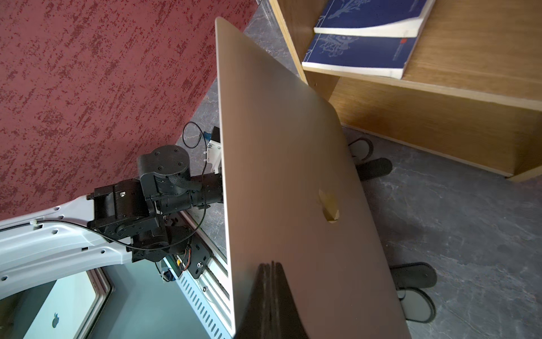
(1) what's the real distance the surface at x=256, y=188 to the surface at x=313, y=246
[inches]
Solution: 2.3
(2) Can you tell how far the surface at x=82, y=234 is from the camera? [inches]
Solution: 11.0
(3) Compute the depth of the surface at x=313, y=246 in camera coordinates. [inches]
Solution: 5.2
